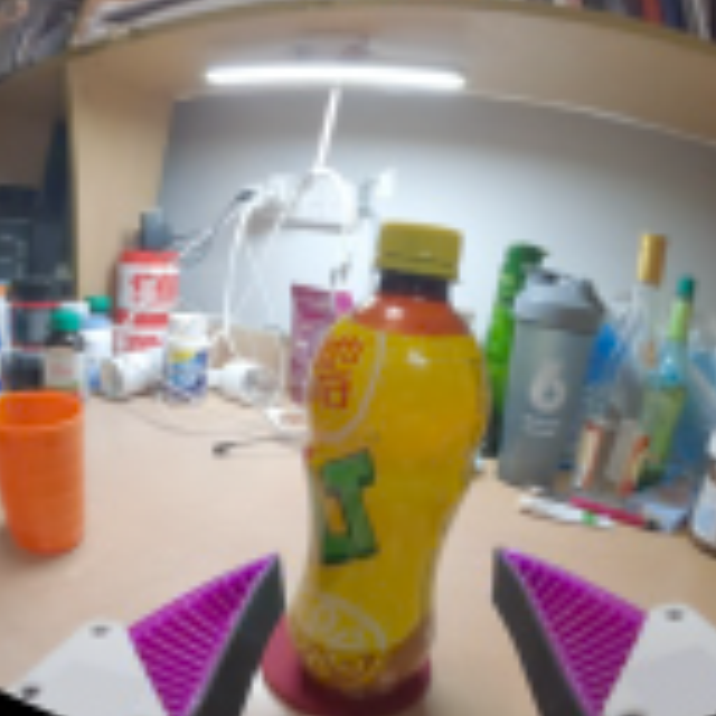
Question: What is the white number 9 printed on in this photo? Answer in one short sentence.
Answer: The white number is a 6, not a 9, and it's on a grey shaker bottle.

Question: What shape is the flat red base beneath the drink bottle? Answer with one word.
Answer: Round

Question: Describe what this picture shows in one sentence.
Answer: A gripper with purple-lined fingers is in front of a drink bottle on a cluttered desk, with cups, containers and cables under a lit shelf.

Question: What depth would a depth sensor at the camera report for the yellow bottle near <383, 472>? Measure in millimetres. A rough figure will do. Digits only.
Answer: 150

